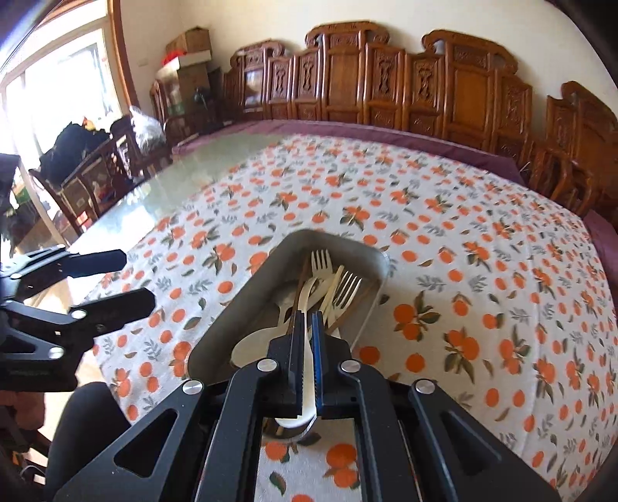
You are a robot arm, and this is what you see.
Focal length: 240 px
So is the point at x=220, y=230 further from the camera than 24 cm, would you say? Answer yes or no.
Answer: yes
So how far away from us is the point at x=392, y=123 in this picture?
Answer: 106 cm
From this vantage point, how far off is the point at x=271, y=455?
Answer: 16 cm
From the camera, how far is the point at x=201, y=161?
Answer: 68 cm
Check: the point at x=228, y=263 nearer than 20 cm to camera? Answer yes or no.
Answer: no
